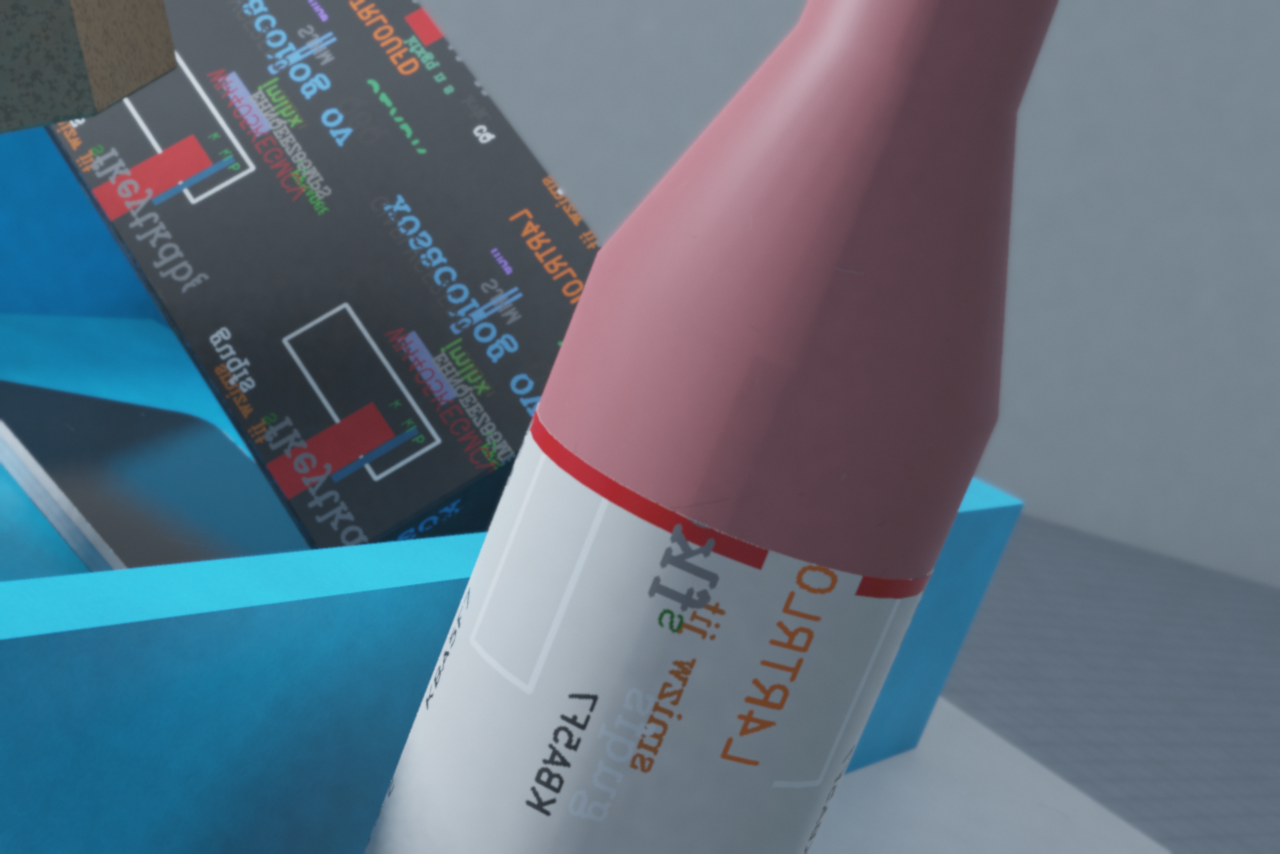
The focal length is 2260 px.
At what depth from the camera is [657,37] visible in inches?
152.89

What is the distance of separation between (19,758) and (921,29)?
0.15 m

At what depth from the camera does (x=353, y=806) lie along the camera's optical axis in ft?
1.21

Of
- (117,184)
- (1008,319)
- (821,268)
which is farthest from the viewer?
(1008,319)

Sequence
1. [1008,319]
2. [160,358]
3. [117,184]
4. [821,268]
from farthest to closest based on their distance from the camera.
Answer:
[1008,319]
[160,358]
[117,184]
[821,268]

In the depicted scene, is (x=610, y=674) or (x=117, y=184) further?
(x=117, y=184)

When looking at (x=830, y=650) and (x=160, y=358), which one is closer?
(x=830, y=650)

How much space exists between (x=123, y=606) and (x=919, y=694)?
1.112 ft

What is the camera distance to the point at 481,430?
49.3 centimetres

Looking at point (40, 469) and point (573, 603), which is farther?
point (40, 469)

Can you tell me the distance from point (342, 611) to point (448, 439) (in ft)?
0.52

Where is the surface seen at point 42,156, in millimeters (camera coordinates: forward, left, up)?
(659, 174, 79)

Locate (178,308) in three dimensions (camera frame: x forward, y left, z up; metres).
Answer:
(0.512, 0.105, 0.027)

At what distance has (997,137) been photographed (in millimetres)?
296

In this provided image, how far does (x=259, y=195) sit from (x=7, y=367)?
138 mm

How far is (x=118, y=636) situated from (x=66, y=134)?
27.0 cm

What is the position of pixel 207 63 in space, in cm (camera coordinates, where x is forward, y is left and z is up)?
(54.3, 10.4, 8.7)

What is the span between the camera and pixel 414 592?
1.159 feet

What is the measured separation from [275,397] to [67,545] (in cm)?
6.2

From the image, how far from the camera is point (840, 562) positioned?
293 mm

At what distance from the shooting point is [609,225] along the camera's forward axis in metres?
3.97

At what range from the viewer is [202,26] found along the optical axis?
548mm

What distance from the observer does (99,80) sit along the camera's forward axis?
0.42 m
